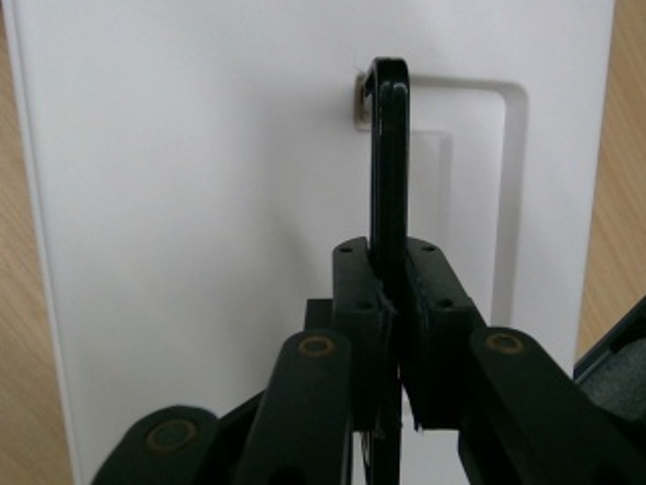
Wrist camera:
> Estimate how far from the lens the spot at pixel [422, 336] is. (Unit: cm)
7.6 centimetres.
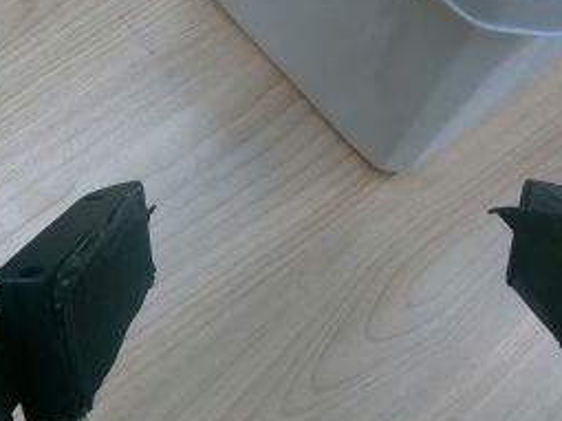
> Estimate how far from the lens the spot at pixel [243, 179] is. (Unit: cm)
21.2 centimetres.
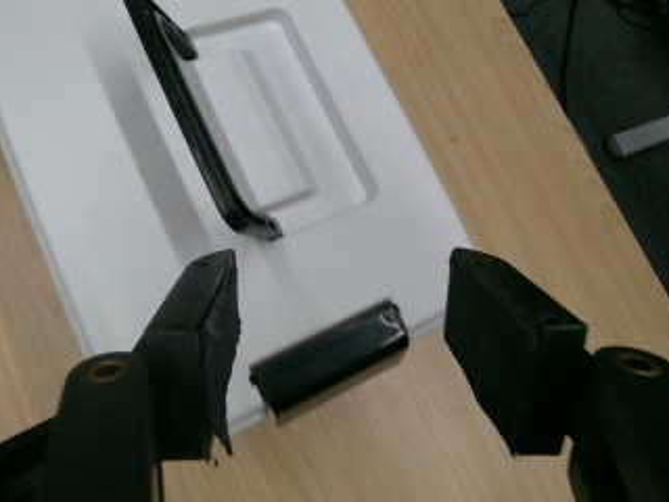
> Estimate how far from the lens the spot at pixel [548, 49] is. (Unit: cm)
134.6 centimetres.
